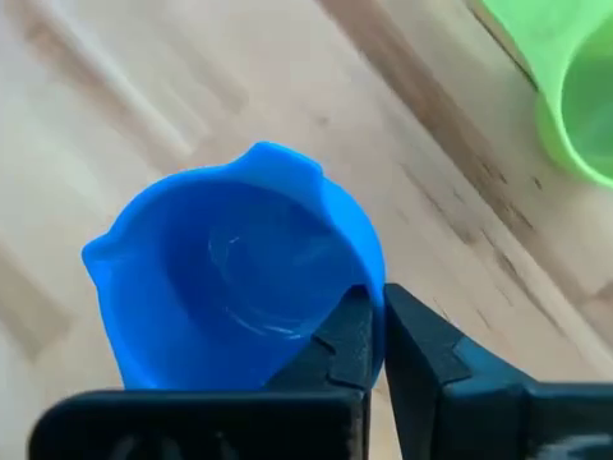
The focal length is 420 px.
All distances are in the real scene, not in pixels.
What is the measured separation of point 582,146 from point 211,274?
157 mm

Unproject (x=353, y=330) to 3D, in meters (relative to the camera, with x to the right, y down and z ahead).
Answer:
(0.009, 0.019, 0.077)

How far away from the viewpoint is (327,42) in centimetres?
17.3

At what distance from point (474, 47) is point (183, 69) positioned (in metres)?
0.123

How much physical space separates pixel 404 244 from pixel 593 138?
90 mm

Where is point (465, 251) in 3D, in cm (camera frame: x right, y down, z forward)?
(7.1, 0.9, 18.0)

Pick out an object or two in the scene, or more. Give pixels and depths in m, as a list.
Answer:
- blue plastic measuring cup [235, 300]: 0.140 m

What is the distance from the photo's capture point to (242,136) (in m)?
0.184

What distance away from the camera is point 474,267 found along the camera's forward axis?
18.1 centimetres

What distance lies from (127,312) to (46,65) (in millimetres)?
136

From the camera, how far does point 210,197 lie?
123 millimetres

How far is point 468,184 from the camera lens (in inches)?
6.92

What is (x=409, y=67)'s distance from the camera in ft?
0.561

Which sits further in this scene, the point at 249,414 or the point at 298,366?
the point at 298,366

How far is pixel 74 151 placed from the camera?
194 millimetres

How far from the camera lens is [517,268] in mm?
179

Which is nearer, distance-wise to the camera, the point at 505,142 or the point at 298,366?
the point at 298,366

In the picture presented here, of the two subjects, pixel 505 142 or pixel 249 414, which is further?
pixel 505 142
